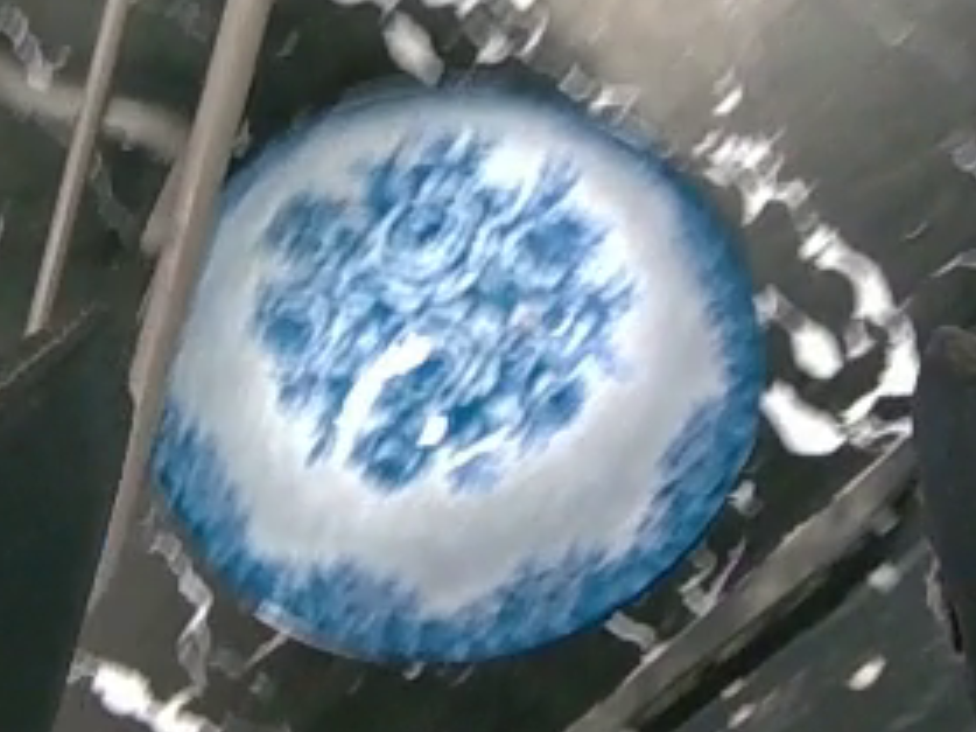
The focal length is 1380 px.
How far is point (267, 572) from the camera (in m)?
0.27
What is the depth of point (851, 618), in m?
0.35
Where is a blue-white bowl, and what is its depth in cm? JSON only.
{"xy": [467, 376], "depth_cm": 29.8}
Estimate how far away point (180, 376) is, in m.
0.27
